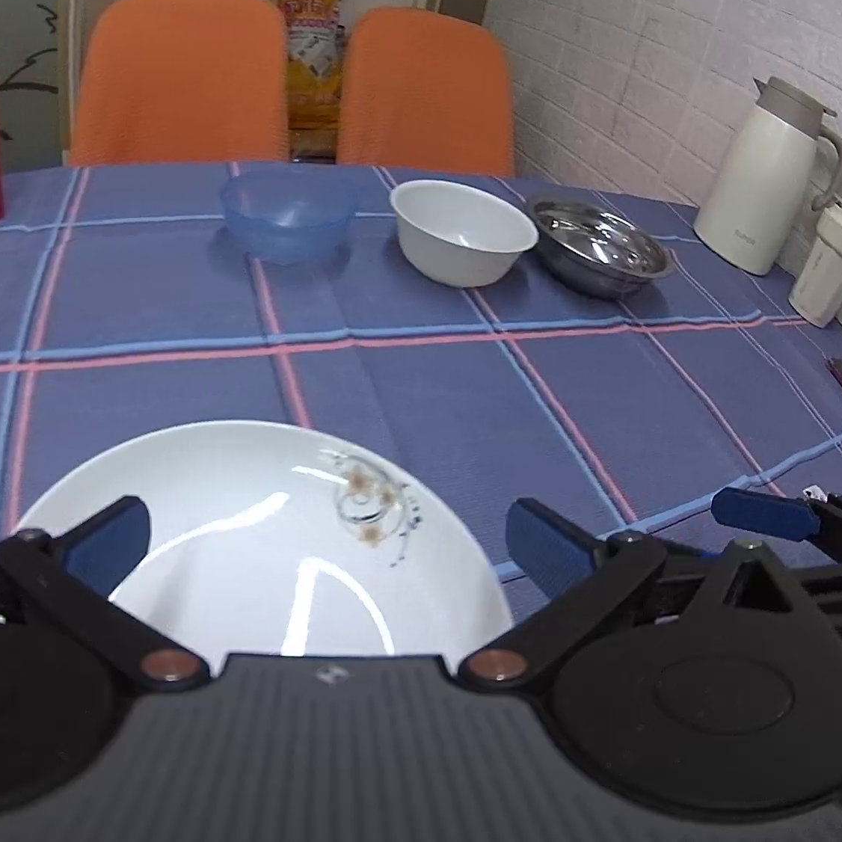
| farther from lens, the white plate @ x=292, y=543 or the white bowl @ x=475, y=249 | the white bowl |
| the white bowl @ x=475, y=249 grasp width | 3.6 inches |
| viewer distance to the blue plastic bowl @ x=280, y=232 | 14.2 inches |
